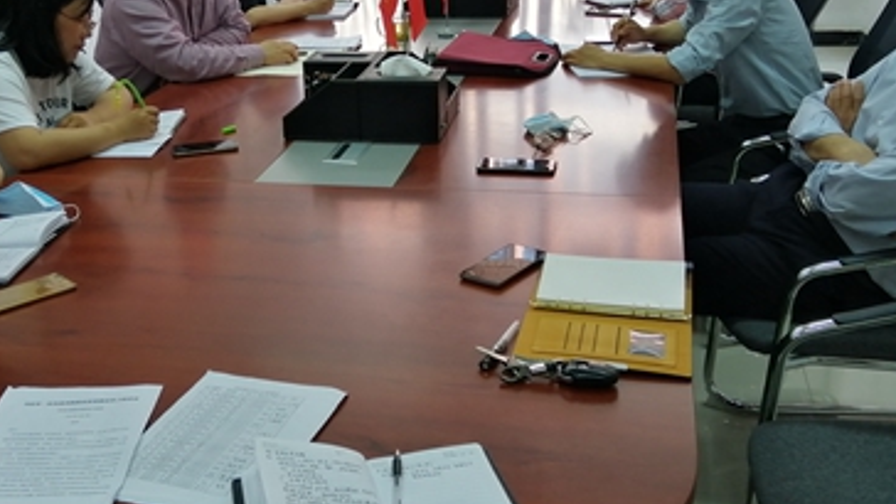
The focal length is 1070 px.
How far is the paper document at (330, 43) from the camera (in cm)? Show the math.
Edge pixels: (293, 43), (362, 43)
True span across the line of sight ≈ 22.3 cm
Span in the image = 362 - 293 = 69 px
Depth = focal length × true span / span in the image = 1070 × 22.3 / 69 = 345.8 cm
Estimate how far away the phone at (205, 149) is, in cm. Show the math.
Edge pixels: (171, 151), (238, 145)
True span across the line of sight ≈ 15.5 cm
Span in the image = √((238 - 171)² + (151 - 145)²) = 67 px
Depth = focal length × true span / span in the image = 1070 × 15.5 / 67 = 247.5 cm
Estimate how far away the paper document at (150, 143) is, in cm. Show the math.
Edge pixels: (106, 158), (182, 108)
True span across the line of sight ≈ 22.3 cm
Span in the image = √((182 - 106)² + (158 - 108)²) = 91 px
Depth = focal length × true span / span in the image = 1070 × 22.3 / 91 = 262.2 cm
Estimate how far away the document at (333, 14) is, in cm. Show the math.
Edge pixels: (304, 17), (356, 10)
True span across the line of sight ≈ 19.3 cm
Span in the image = √((356 - 304)² + (17 - 10)²) = 52 px
Depth = focal length × true span / span in the image = 1070 × 19.3 / 52 = 397.1 cm
